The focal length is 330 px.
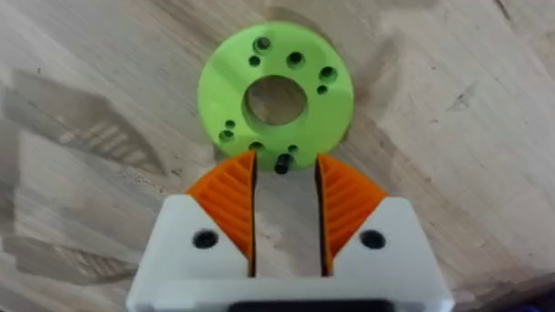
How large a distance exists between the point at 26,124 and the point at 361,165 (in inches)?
8.72

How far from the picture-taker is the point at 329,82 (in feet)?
0.588

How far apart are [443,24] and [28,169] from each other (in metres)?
0.283

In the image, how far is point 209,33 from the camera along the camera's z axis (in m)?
0.186

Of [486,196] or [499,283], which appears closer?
[486,196]

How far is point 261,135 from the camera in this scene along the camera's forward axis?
0.203 metres

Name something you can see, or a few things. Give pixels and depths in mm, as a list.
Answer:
- lime-green disc (277, 95): 202 mm
- small black screw (283, 165): 199 mm

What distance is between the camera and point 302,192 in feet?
0.782

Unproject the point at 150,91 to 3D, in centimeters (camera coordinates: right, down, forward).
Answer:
(-7.7, -4.0, 20.4)

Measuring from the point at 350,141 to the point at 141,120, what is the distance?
0.135 metres

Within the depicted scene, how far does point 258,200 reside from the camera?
0.242 m

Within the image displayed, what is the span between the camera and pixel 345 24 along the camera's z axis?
0.599 feet

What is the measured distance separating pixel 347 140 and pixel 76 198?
200mm

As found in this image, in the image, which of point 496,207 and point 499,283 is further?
point 499,283

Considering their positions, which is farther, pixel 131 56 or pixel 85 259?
pixel 85 259

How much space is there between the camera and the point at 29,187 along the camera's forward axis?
0.241m

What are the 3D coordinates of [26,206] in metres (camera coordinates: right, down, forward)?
(-0.187, 0.038, 0.249)

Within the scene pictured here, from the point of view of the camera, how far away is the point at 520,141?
0.706 ft
